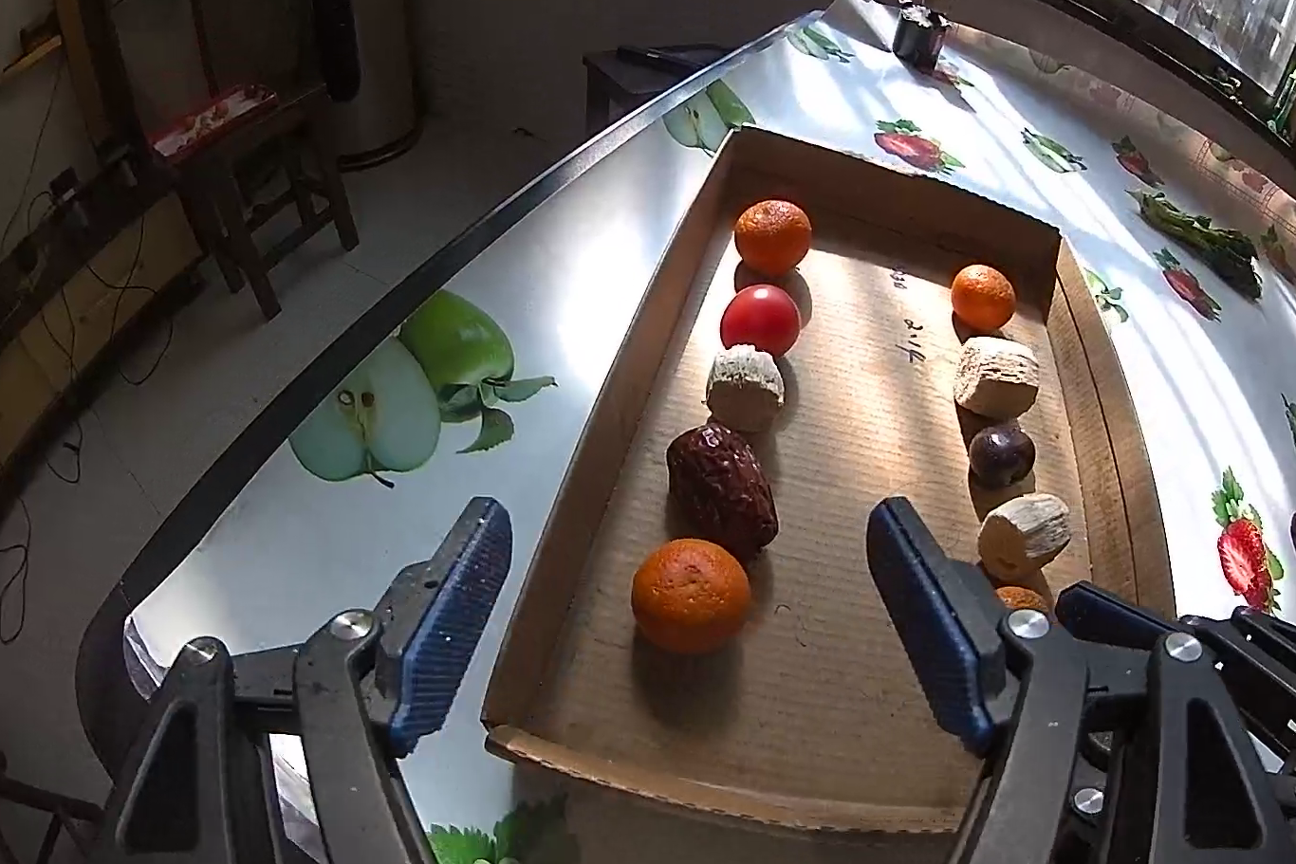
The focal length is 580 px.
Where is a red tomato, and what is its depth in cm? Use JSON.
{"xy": [759, 316], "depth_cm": 21.7}
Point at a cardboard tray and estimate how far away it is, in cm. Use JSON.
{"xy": [806, 723], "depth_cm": 14.3}
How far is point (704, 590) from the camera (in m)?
0.146
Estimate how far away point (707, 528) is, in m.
0.171
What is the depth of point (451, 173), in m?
1.625
